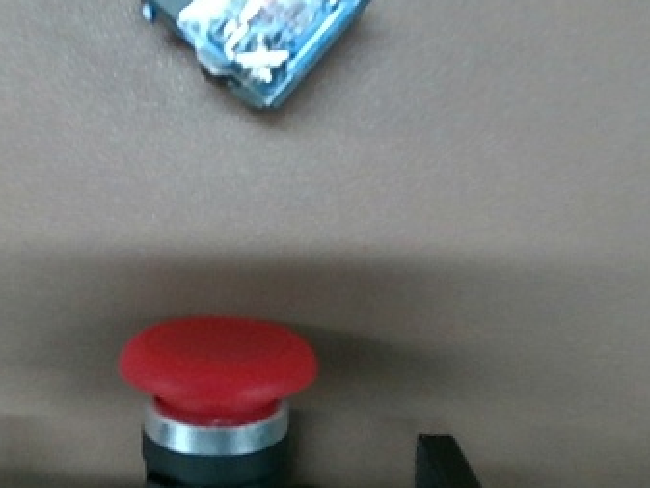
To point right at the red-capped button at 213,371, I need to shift 0 centimeters to the right and 3 centimeters up.
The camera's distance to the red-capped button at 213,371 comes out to 14 centimeters.
